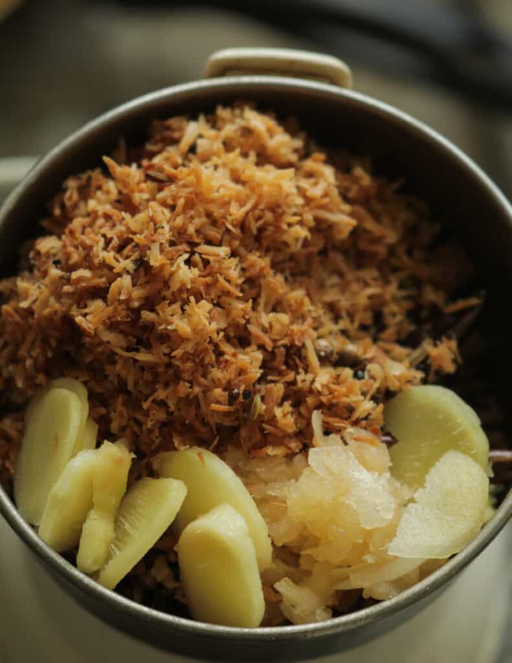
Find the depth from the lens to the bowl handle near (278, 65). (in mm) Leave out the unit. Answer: 290
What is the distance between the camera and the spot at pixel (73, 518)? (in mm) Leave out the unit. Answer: 243
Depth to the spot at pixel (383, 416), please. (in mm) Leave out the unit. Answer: 272
